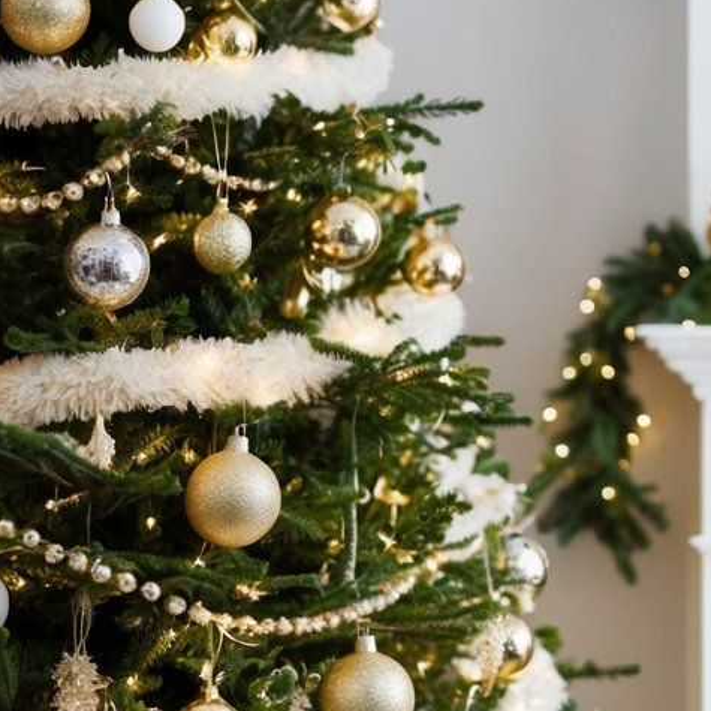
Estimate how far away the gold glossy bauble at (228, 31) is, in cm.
186.7
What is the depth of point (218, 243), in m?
1.795
